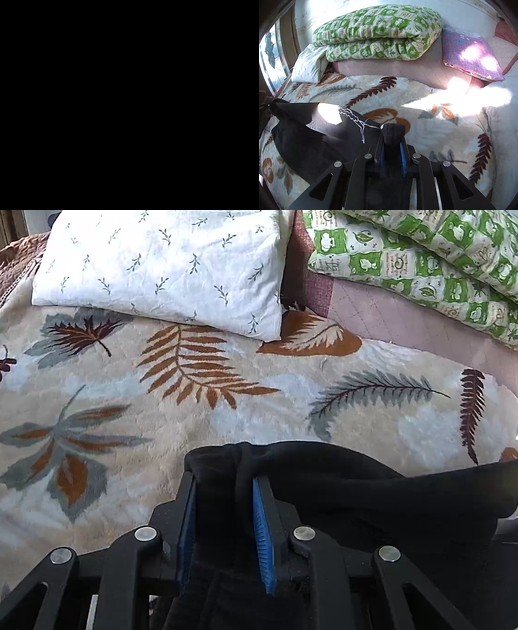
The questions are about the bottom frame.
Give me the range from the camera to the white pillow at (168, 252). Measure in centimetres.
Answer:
about 29 centimetres
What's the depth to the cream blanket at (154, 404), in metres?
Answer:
about 0.27 metres
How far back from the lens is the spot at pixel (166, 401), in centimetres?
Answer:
about 28 centimetres
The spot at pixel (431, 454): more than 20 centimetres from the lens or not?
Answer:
yep
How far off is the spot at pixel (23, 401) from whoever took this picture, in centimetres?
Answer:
about 24 centimetres
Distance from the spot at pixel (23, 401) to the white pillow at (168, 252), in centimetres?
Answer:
about 25 centimetres
